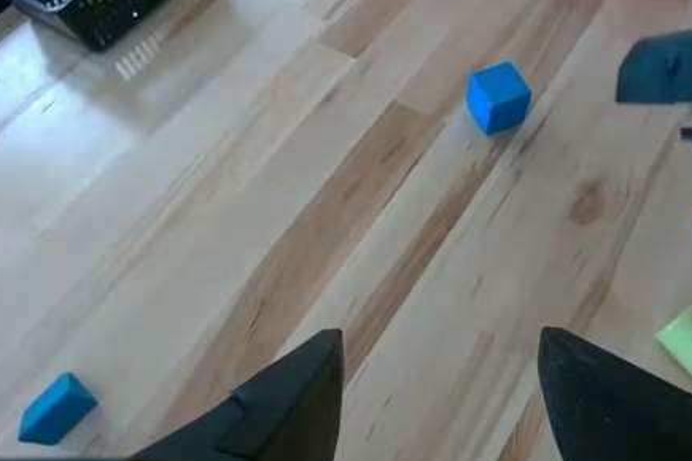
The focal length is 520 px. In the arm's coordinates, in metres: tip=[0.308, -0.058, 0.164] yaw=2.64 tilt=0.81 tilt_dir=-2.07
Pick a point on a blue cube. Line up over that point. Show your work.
Blue cube: pixel (497, 96)
Spot straight below the gripper: (423, 453)
Error right in the image ≈ 0.050 m
Error up in the image ≈ 0.213 m
Image right, in the arm's axes = (cos(yaw), sin(yaw)) = (cos(2.64), sin(2.64)) = (-0.877, 0.481)
Image up, in the arm's axes = (-sin(yaw), cos(yaw)) = (-0.481, -0.877)
Move = error right × image right + error up × image up = 0.050 × (-0.877, 0.481) + 0.213 × (-0.481, -0.877) = (-0.146, -0.163) m
Goal = tip + move = (0.308, -0.058) + (-0.146, -0.163) = (0.162, -0.221) m
Distance to move = √((-0.146)² + (-0.163)²) = 0.219 m
Lined up to begin with (within 0.02 m)? 0.219 ≥ 0.02, so no
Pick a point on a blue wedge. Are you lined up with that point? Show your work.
Blue wedge: pixel (56, 407)
Spot straight below the gripper: (423, 453)
Error right in the image ≈ -0.189 m
Error up in the image ≈ 0.018 m
Image right, in the arm's axes = (cos(yaw), sin(yaw)) = (cos(2.64), sin(2.64)) = (-0.877, 0.481)
Image up, in the arm's axes = (-sin(yaw), cos(yaw)) = (-0.481, -0.877)
Move = error right × image right + error up × image up = -0.189 × (-0.877, 0.481) + 0.018 × (-0.481, -0.877) = (0.157, -0.107) m
Goal = tip + move = (0.308, -0.058) + (0.157, -0.107) = (0.465, -0.165) m
Distance to move = √(0.157² + (-0.107)²) = 0.190 m
Lined up (within 0.02 m)? 0.190 ≥ 0.02, so no
